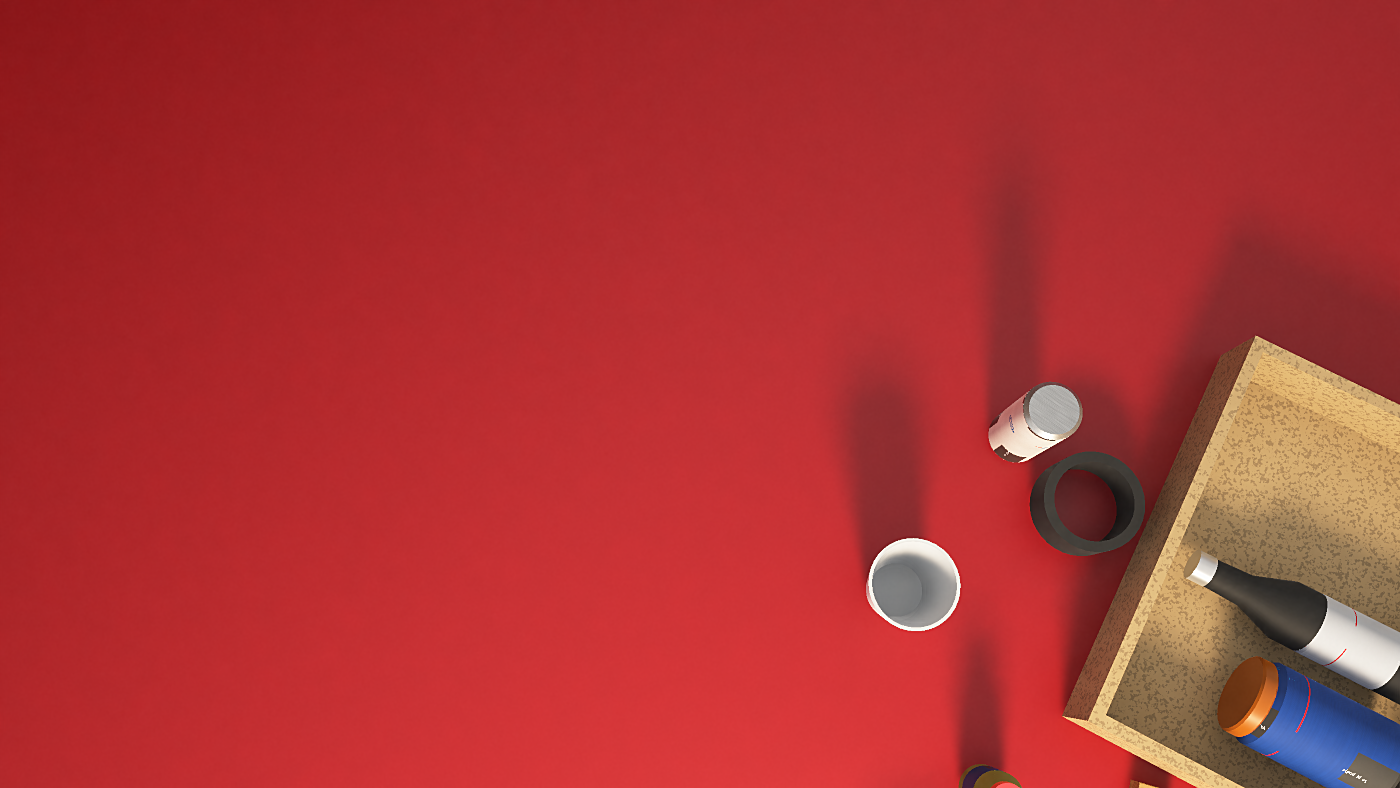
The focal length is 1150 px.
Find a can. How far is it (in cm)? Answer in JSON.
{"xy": [1035, 422], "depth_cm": 101.4}
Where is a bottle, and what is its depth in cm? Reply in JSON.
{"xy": [1308, 623], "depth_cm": 104.7}
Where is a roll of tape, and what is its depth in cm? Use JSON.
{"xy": [1119, 487], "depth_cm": 111.3}
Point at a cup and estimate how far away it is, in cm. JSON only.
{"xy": [913, 584], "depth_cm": 111.1}
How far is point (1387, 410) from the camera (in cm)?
107.7
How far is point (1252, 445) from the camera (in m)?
1.142
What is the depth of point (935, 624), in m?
1.007
